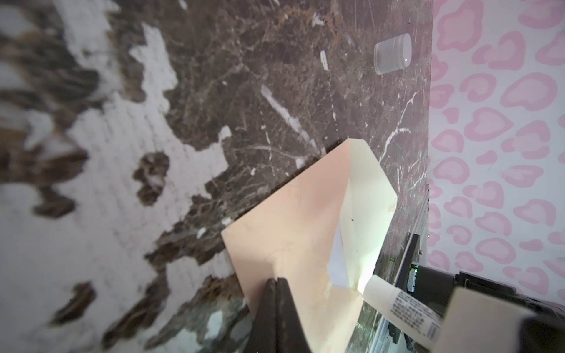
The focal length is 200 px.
**Question:** What's the range from the camera to the loose cap at (393, 53) (centimeters)? Answer in JSON.
**Answer:** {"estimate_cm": 17.1}

**Question:** How far are the point at (293, 201) and the loose cap at (393, 53) from each other (centimeters)? Answer in JSON.
**Answer:** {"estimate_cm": 16.0}

**Question:** The point at (293, 201) closer than the point at (479, 130)? Answer in JSON.
**Answer:** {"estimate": true}

**Question:** Could you estimate how far the point at (470, 45) is from the camera (centimeters)? Answer in JSON.
**Answer:** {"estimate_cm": 42.9}

**Question:** How far from the camera would you say the point at (346, 250) is (centimeters)? Answer in JSON.
**Answer:** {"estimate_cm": 15.8}

**Question:** Quick one: depth of the point at (150, 253) (centimeters)? Answer in JSON.
**Answer:** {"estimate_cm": 5.9}

**Question:** Which sits in front relative to the camera, the point at (248, 24) or the point at (55, 281)? Answer in JSON.
**Answer:** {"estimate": "point at (55, 281)"}

